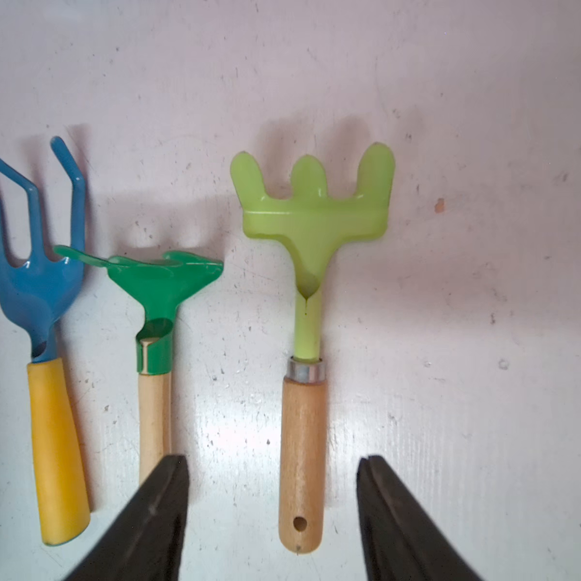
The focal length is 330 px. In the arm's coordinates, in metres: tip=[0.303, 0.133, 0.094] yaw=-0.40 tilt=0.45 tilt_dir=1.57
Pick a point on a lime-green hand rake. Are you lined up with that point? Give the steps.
Lime-green hand rake: pixel (312, 222)
Spot straight below the gripper: (304, 397)
Error right in the picture ≈ 0.002 m
Error up in the picture ≈ 0.078 m
Picture right, in the arm's axes = (cos(yaw), sin(yaw)) = (cos(-0.40), sin(-0.40)) = (0.921, -0.389)
Picture up, in the arm's axes = (-sin(yaw), cos(yaw)) = (0.389, 0.921)
Move = error right × picture right + error up × picture up = 0.002 × (0.921, -0.389) + 0.078 × (0.389, 0.921) = (0.032, 0.071) m
Target = tip + move = (0.303, 0.133) + (0.032, 0.071) = (0.335, 0.204) m
Distance to move = √(0.032² + 0.071²) = 0.078 m
Lined up (within 0.02 m)? 0.078 ≥ 0.02, so no
